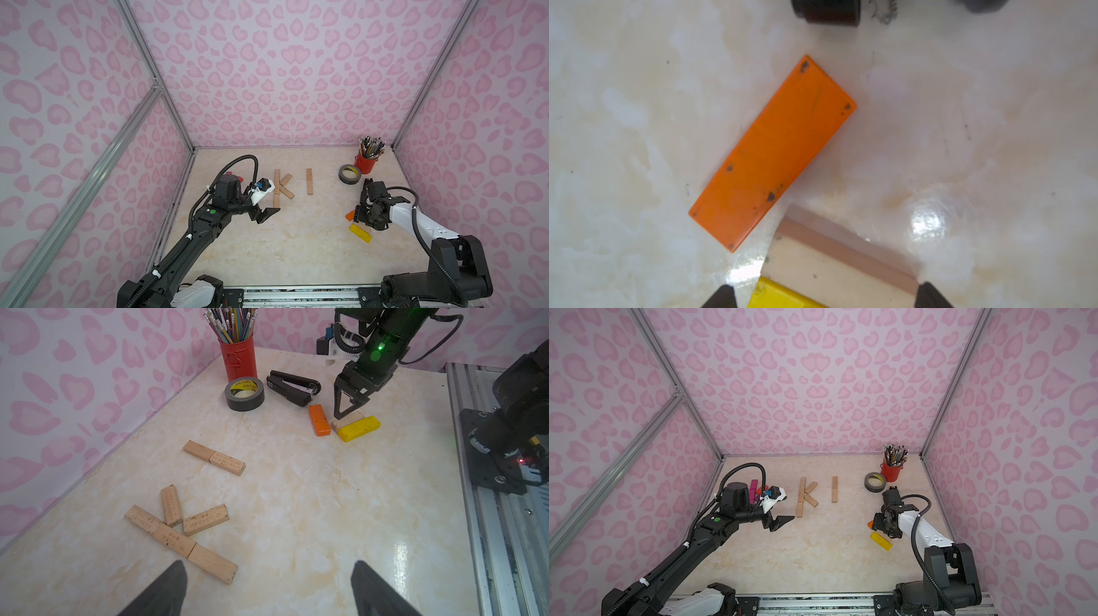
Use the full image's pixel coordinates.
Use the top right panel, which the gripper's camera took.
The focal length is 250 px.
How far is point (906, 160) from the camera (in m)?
0.115
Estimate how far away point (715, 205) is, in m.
0.117
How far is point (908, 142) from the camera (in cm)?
11.4
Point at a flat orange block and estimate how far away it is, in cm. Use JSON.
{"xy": [773, 153], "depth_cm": 10.9}
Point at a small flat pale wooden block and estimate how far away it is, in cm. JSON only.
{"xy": [839, 286], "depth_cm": 11.7}
